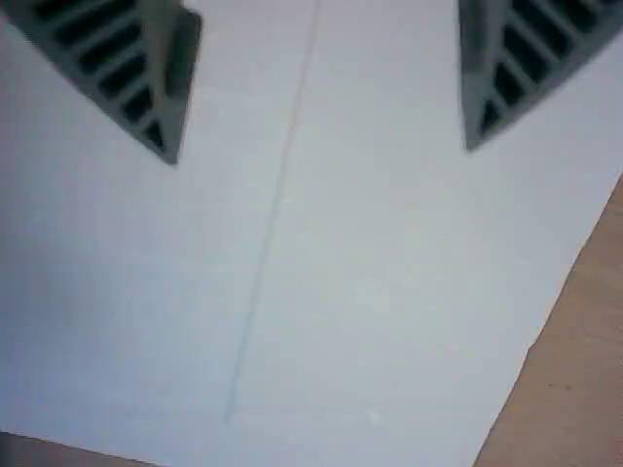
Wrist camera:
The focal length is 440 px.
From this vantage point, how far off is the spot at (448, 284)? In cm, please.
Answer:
33.1cm
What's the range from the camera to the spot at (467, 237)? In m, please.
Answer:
0.317m
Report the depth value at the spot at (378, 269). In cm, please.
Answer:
31.9cm
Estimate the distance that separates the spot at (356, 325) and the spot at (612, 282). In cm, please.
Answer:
18.7cm
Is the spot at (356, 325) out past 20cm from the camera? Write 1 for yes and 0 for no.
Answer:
1
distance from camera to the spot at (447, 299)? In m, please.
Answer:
0.328m
